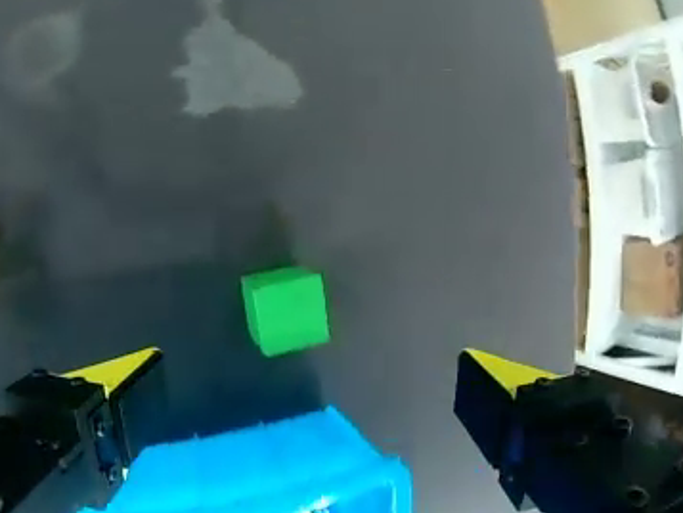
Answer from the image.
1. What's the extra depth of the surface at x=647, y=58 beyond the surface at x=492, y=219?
67.0 cm
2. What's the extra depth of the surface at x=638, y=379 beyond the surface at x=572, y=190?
84.7 cm
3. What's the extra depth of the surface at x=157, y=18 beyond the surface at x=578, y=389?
7.8 cm
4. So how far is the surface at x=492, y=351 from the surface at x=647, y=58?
128.8 cm
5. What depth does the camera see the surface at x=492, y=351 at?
23.4 cm
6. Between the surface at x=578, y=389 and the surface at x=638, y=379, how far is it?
148.8 cm
